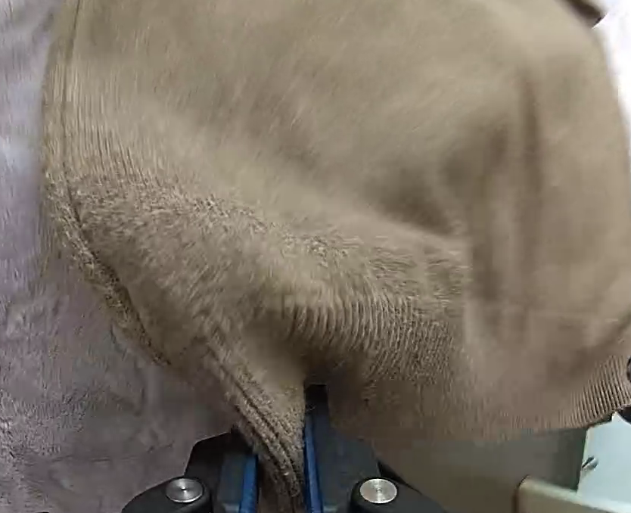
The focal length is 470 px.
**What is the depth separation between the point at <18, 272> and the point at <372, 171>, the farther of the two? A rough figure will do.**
5 centimetres

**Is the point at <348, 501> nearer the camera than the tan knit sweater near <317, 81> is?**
yes

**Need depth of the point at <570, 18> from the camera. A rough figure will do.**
28 centimetres

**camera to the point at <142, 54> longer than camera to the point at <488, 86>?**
no

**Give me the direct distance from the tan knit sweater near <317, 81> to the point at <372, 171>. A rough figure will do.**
4 centimetres

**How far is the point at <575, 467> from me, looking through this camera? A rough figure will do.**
131 centimetres

